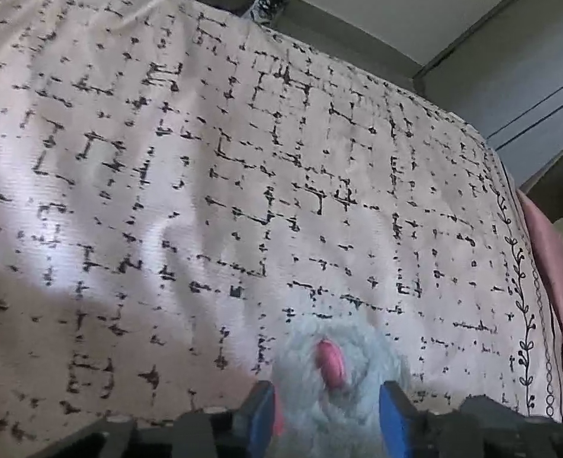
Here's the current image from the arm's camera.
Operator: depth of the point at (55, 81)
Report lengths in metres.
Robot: about 0.256 m
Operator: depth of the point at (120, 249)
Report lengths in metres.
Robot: about 0.227 m
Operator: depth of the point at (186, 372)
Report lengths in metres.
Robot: about 0.212 m
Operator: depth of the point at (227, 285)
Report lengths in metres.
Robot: about 0.251 m
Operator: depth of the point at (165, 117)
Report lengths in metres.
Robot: about 0.284 m
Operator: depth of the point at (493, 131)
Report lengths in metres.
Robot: about 1.150 m
